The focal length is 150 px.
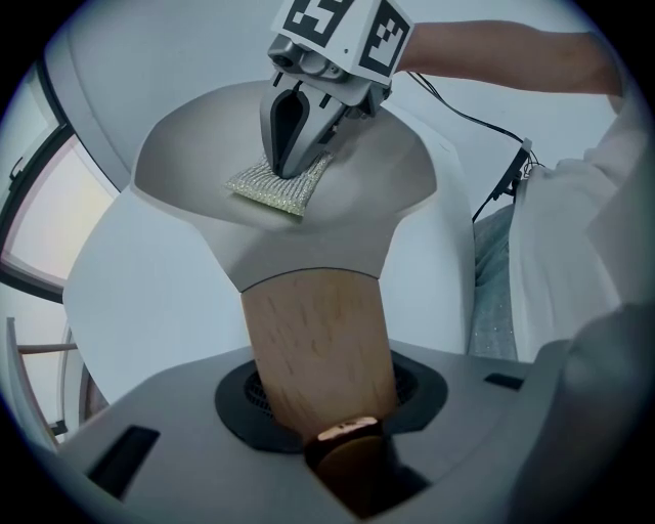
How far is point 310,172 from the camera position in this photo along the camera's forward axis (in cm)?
17.8

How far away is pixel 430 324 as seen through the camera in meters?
0.18

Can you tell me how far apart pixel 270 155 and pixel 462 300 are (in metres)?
0.34

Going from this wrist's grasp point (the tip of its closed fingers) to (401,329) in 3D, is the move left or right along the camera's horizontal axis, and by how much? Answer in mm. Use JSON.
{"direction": "right", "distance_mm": 79}

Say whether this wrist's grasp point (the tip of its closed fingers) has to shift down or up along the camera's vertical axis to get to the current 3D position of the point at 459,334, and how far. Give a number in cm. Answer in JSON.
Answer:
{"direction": "down", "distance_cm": 6.1}

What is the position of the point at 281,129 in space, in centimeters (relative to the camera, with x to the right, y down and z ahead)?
(-5.4, -14.5, 13.8)

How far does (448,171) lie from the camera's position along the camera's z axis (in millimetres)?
364

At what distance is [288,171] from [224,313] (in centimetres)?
16.1

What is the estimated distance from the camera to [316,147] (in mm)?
142

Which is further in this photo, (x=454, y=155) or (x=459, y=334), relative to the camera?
(x=454, y=155)

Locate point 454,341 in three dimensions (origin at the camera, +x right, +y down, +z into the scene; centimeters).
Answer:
(18.5, 12.2, 17.8)

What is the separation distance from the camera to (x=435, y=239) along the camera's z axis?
9.30 inches

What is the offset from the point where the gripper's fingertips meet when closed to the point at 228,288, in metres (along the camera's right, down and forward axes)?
(-0.103, -0.027, 0.019)

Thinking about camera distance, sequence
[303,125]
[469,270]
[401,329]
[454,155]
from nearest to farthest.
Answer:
[303,125]
[401,329]
[469,270]
[454,155]

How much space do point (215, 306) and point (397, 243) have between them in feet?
0.77

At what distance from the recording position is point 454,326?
186 millimetres

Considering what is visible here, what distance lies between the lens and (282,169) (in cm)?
15.7

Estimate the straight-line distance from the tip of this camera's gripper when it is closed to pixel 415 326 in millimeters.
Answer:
124

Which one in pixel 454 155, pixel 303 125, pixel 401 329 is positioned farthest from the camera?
pixel 454 155

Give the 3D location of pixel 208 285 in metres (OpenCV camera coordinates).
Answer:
(-0.117, 0.025, 0.125)

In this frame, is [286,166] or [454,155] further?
[454,155]

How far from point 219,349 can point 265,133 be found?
22.3cm

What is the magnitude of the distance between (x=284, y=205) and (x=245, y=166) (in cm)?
9.8

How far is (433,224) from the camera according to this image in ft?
0.82

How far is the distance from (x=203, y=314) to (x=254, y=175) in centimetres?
15.9

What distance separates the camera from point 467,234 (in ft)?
0.88
